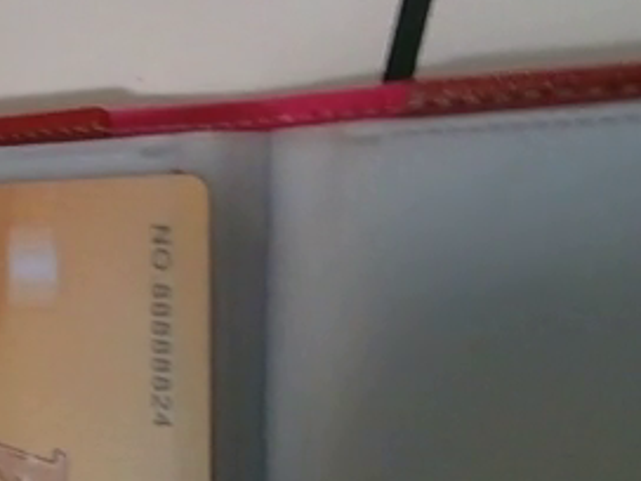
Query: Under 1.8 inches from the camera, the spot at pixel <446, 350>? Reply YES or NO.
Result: NO
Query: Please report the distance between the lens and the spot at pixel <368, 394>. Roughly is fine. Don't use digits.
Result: Four inches
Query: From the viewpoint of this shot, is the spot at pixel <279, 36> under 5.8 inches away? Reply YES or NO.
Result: YES
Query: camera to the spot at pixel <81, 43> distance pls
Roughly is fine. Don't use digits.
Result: Five inches
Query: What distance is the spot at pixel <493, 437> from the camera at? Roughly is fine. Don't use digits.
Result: Four inches
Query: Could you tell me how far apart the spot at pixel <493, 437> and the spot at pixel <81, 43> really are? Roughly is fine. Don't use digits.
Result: Three inches
